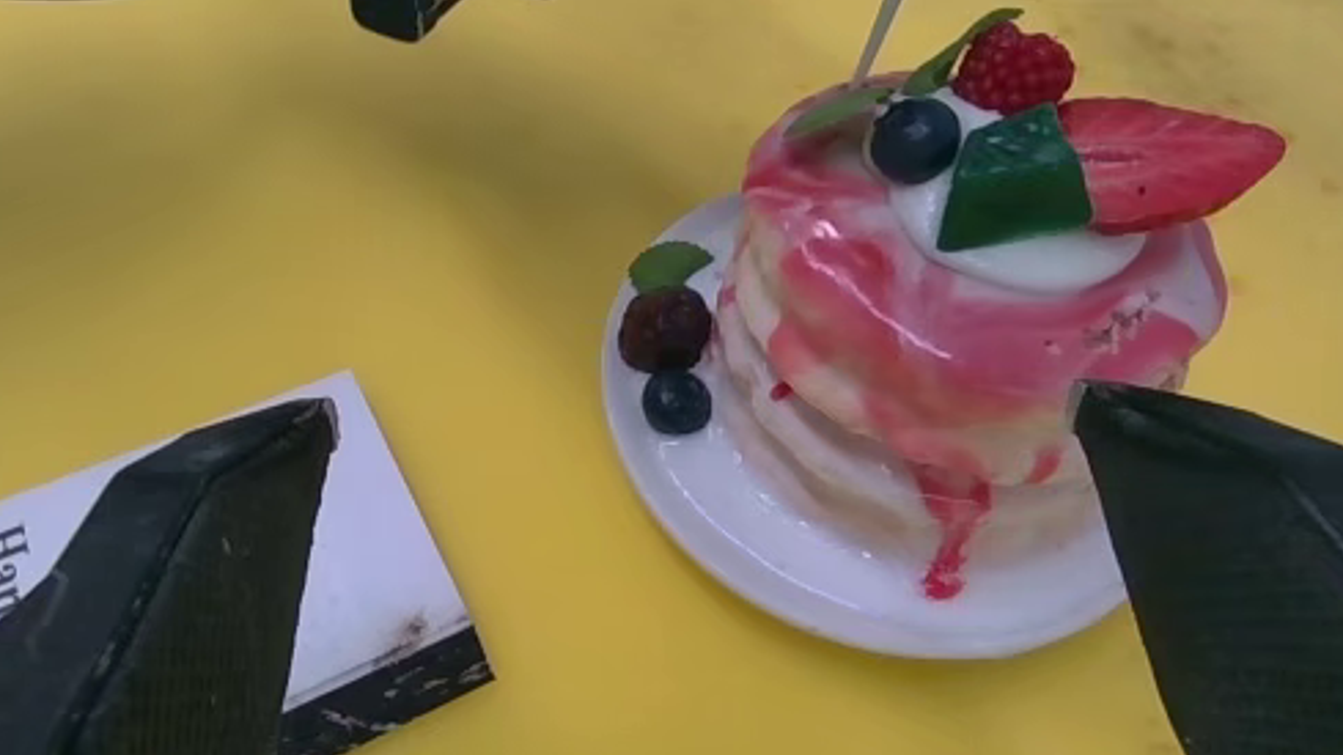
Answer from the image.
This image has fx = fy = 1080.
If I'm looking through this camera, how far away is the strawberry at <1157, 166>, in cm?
16.5
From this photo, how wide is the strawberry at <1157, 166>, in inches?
1.1
